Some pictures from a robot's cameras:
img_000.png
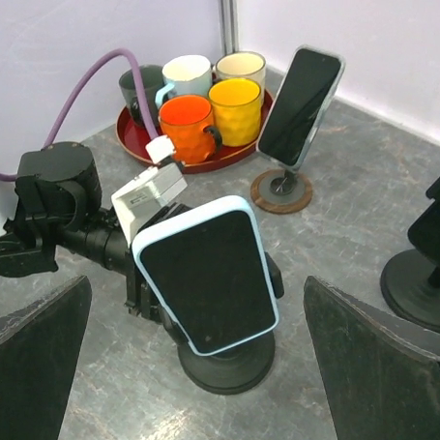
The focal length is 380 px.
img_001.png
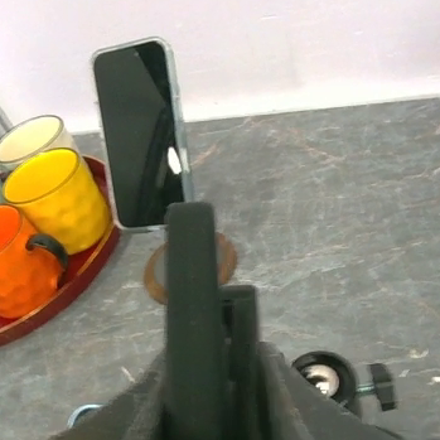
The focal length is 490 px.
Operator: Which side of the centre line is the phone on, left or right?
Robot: left
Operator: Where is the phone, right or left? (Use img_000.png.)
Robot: right
